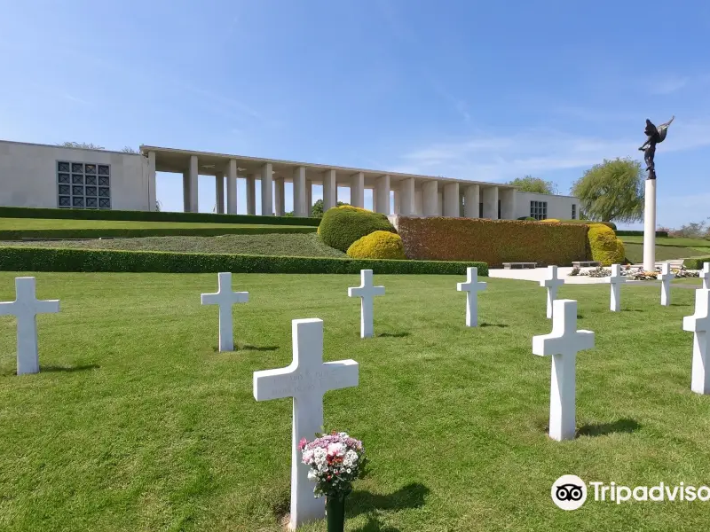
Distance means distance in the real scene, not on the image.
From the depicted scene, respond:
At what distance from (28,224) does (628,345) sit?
74.9 ft

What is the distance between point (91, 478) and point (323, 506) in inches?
58.3

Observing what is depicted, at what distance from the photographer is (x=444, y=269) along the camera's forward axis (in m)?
16.9

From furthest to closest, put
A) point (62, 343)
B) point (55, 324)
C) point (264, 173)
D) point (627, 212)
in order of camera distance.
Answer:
1. point (627, 212)
2. point (264, 173)
3. point (55, 324)
4. point (62, 343)

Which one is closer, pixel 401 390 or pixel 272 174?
pixel 401 390

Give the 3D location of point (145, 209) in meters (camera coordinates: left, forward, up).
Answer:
(14.04, 28.77, 3.79)

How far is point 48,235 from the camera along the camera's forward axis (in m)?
16.6

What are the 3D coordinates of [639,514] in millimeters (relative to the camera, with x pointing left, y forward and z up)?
(-1539, 2344, -1347)

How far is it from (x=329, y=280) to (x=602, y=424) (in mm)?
9858

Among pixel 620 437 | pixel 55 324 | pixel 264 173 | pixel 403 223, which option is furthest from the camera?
pixel 264 173

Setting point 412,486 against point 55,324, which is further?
point 55,324

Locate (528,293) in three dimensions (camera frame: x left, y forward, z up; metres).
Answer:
(-4.50, 11.20, -0.70)

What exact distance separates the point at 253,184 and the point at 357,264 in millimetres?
26081

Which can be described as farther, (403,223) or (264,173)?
(264,173)

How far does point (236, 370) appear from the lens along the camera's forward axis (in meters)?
4.65

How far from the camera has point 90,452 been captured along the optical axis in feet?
9.63

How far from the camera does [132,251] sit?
12.9 m

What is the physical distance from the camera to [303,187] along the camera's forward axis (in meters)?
34.4

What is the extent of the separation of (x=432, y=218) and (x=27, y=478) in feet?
69.8

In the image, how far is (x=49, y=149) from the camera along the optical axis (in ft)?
85.4

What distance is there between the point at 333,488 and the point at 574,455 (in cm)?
185

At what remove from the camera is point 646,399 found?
13.0 ft

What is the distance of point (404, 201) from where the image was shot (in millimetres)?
41448
